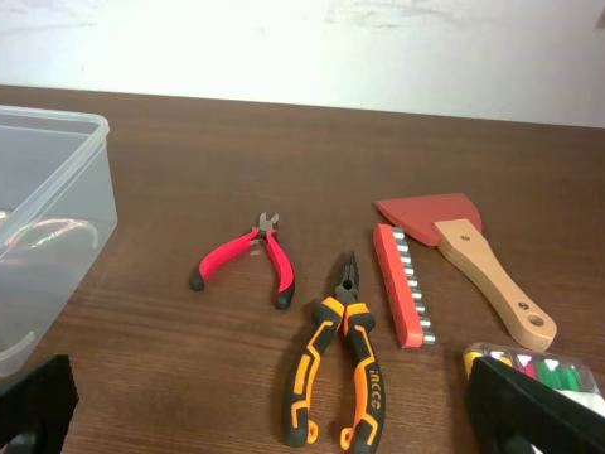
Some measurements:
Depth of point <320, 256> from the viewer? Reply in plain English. Maybe 35.3 cm.
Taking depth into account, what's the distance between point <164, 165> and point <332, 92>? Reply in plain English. Approximately 27.8 cm.
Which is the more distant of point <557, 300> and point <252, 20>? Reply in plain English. I think point <252, 20>.
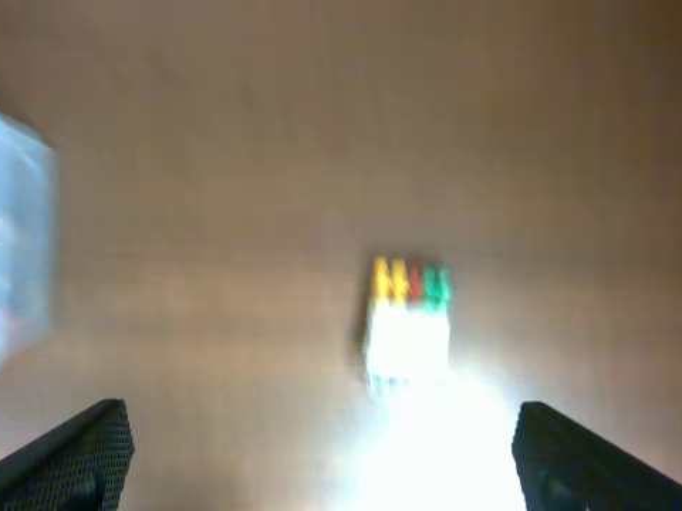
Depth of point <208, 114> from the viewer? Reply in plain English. Maybe 38.4 cm.
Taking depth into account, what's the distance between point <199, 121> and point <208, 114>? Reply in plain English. Approximately 0.9 cm.
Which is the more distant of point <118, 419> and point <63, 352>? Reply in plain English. I think point <63, 352>.
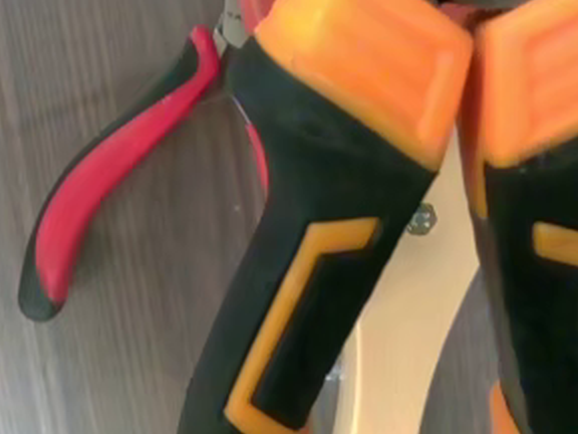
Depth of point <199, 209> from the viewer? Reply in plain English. Maybe 17.3 cm.
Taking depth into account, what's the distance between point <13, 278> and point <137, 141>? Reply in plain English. Approximately 5.2 cm.
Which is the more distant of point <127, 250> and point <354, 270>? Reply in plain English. I think point <127, 250>.
